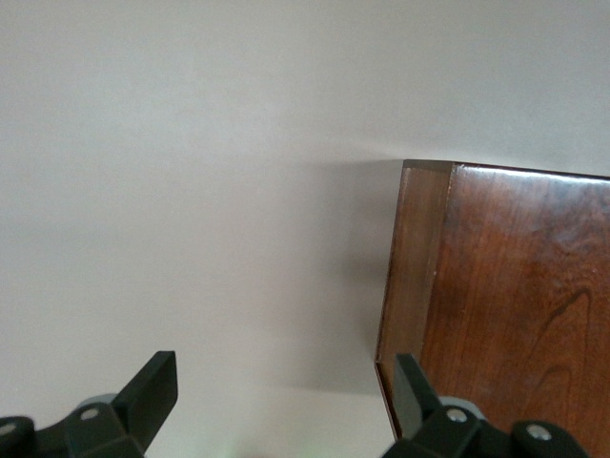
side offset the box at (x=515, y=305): Right 227 mm.
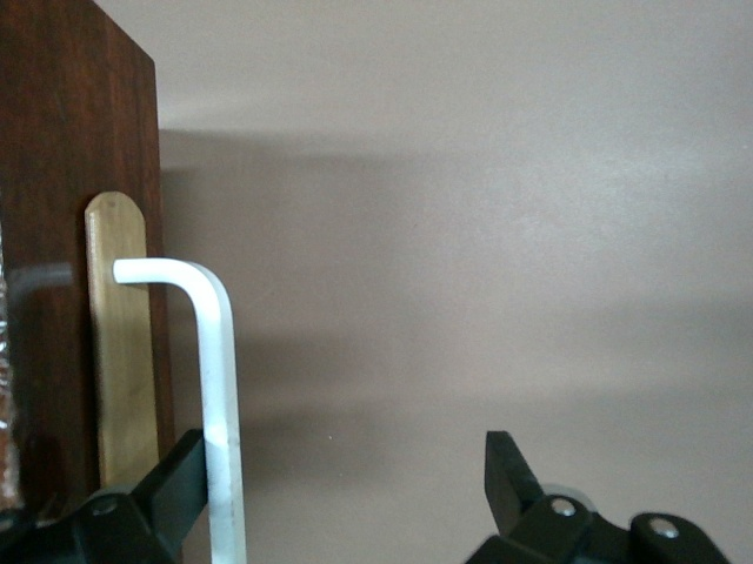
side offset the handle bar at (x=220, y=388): Left 38 mm.
